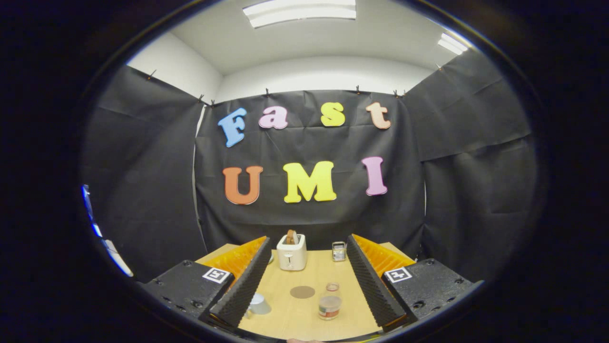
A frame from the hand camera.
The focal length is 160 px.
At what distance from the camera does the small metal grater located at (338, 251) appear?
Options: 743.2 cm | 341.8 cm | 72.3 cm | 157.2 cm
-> 72.3 cm
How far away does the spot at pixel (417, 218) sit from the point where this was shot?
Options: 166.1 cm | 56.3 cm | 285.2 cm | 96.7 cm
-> 96.7 cm
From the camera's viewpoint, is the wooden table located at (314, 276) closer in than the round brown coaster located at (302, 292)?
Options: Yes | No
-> No
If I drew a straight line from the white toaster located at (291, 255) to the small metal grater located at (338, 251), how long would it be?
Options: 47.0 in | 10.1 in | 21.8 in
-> 10.1 in
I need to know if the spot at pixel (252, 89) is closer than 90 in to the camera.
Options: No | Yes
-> Yes
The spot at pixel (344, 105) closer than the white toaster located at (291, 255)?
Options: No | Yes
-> No
